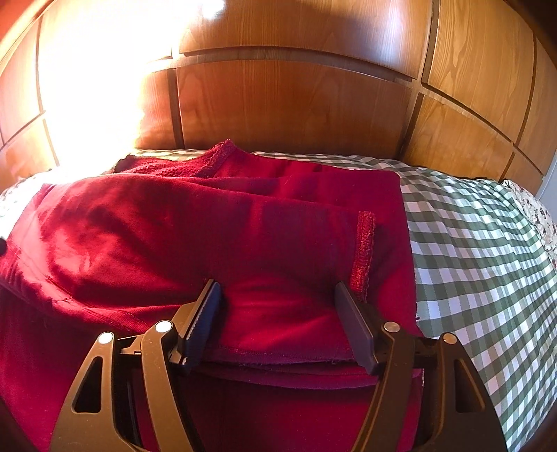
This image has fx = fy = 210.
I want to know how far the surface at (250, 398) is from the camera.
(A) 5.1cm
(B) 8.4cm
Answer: B
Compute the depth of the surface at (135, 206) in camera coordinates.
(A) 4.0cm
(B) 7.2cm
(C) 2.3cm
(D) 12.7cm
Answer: D
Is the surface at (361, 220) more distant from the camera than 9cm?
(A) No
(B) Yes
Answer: B
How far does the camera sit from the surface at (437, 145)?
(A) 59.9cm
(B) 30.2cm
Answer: B
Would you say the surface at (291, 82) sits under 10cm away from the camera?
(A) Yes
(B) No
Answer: B
